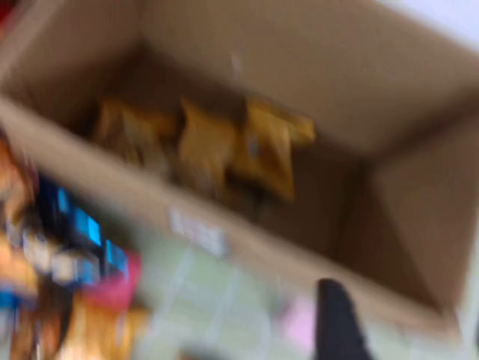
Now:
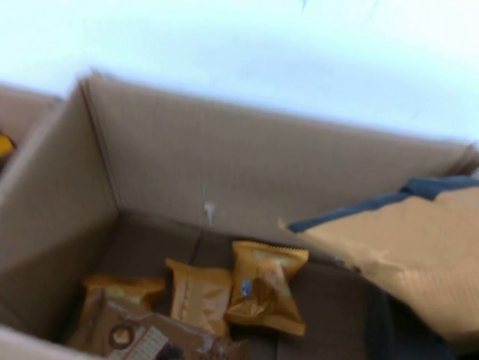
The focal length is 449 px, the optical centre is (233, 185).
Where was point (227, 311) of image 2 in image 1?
[230, 161]
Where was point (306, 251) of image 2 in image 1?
[314, 127]
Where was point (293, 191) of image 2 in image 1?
[324, 66]
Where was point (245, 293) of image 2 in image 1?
[250, 151]
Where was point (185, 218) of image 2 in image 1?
[207, 65]
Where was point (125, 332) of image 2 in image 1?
[137, 158]
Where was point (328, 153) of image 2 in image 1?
[375, 37]
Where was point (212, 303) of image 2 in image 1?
[219, 152]
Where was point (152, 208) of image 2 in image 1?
[176, 45]
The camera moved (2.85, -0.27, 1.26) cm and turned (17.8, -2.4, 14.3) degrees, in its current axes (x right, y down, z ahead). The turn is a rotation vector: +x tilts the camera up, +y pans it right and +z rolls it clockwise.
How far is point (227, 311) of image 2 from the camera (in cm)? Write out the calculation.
Match in image 1: (230, 161)
Lens distortion: small
Without the rotation = (230, 161) rotated by (-17.8, 2.4, -14.3) degrees = (261, 301)
Parallax in x = 261 − 227 = 34 px
Pixels from centre = 261 − 233 = 28 px
Depth = (focal length × move right − pixels from centre × move ahead) ÷ parallax = (449 × 2.85 − 28 × 1.26) ÷ 34 = (1279.65 − 35.28) ÷ 34 = 1244.37 ÷ 34 = 36.6 cm
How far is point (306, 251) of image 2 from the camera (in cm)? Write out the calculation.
Match in image 1: (314, 127)
Lens distortion: small
Without the rotation = (314, 127) rotated by (-17.8, 2.4, -14.3) degrees = (334, 245)
Parallax in x = 334 − 306 = 28 px
Pixels from centre = 334 − 233 = 101 px
Depth = (focal length × move right − pixels from centre × move ahead) ÷ parallax = (449 × 2.85 − 101 × 1.26) ÷ 28 = (1279.65 − 127.26) ÷ 28 = 1152.39 ÷ 28 = 41.2 cm
